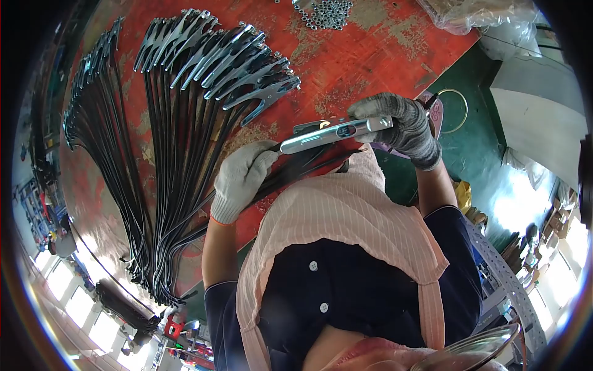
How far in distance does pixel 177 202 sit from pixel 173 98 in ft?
0.853

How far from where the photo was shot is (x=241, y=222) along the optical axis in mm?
435

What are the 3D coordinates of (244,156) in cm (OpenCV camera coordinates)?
(-8.4, -3.6, 25.2)

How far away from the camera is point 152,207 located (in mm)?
432

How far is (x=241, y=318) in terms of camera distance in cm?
16.6

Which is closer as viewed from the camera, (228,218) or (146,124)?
(228,218)

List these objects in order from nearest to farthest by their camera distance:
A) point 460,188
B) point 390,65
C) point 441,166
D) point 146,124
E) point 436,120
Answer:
point 441,166, point 390,65, point 146,124, point 436,120, point 460,188

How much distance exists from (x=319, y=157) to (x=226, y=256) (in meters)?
0.253

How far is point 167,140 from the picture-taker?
0.340m

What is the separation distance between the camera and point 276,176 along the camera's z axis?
386mm

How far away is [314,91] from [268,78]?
0.285 feet

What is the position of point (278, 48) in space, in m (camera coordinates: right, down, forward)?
(-0.047, -0.243, 0.277)

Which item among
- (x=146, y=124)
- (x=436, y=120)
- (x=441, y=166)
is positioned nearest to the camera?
(x=441, y=166)

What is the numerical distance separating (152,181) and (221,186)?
33.3cm

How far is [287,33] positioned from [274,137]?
0.203m

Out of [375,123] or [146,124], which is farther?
[146,124]

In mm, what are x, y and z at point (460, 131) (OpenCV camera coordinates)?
(1191, -397, 1054)

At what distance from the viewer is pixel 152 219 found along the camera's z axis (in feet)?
1.480

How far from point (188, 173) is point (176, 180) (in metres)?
0.045

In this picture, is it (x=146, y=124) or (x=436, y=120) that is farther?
(x=436, y=120)

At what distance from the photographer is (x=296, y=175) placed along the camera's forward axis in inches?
15.24

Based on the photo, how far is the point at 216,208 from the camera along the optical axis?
0.885 feet

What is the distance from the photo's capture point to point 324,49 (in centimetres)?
28.0
